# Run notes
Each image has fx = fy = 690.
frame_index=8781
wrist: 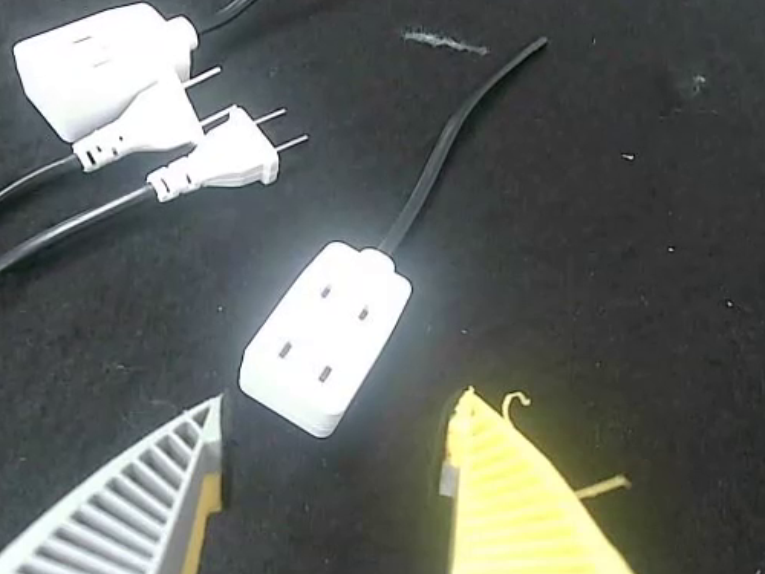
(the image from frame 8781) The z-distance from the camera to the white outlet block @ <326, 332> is 0.180 m.
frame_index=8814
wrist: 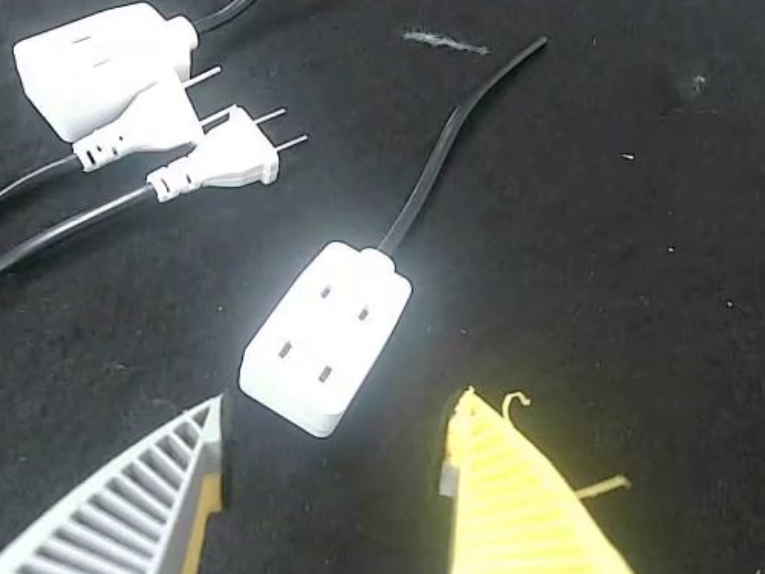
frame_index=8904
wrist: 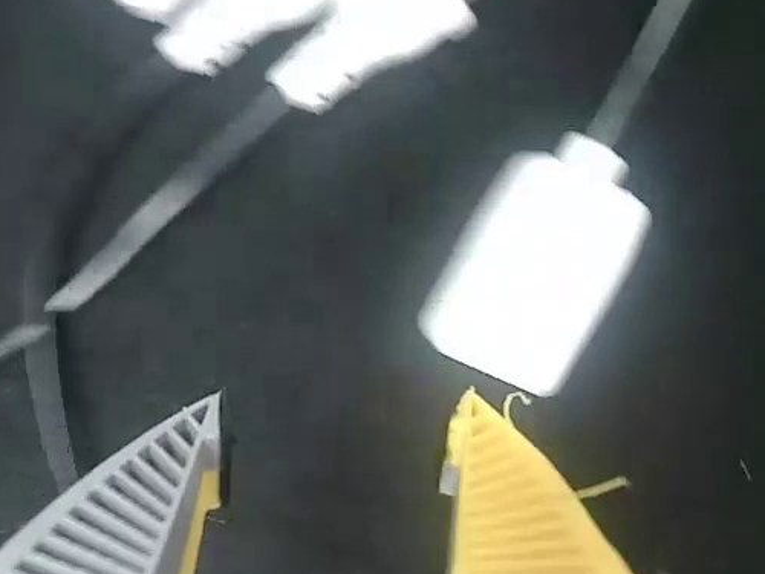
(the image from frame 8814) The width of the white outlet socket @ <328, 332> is 0.030 m.
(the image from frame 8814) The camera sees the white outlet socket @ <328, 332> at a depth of 0.180 m.
